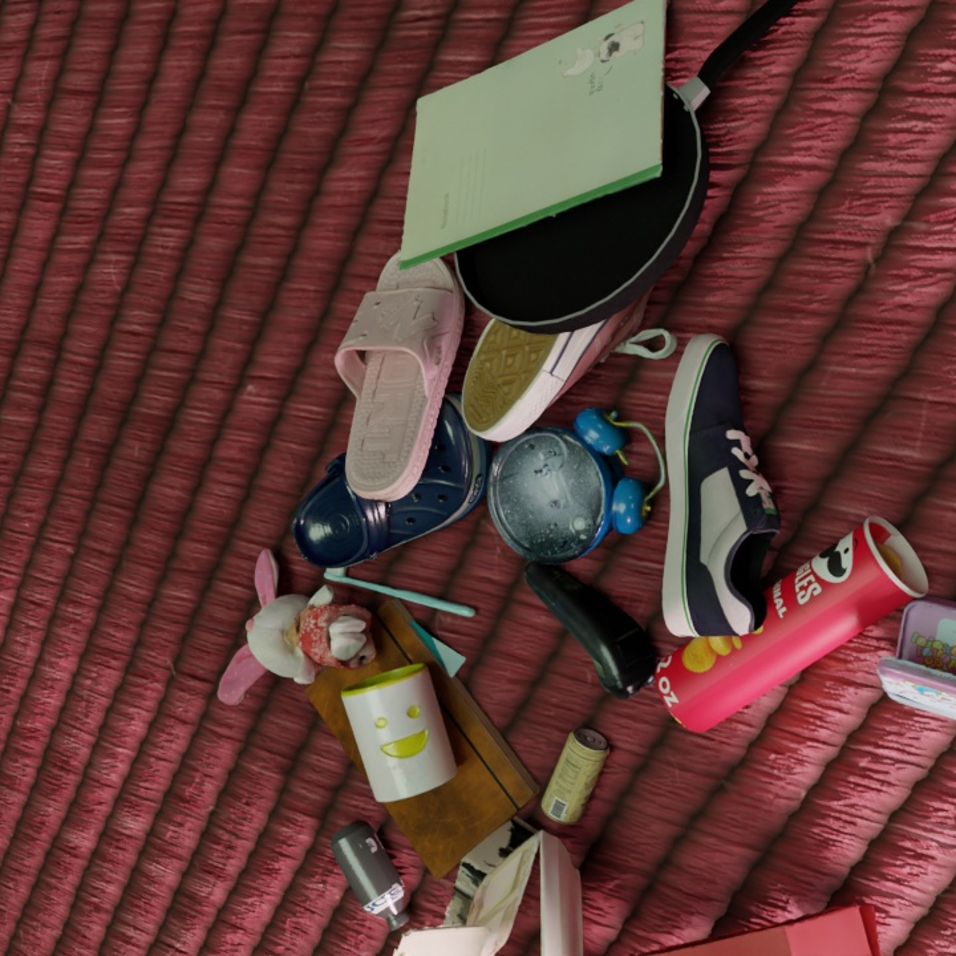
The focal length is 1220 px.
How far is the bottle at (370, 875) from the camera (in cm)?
121.2
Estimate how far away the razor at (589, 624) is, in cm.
105.3
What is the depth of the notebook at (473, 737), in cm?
117.9
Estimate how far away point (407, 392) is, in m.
1.019
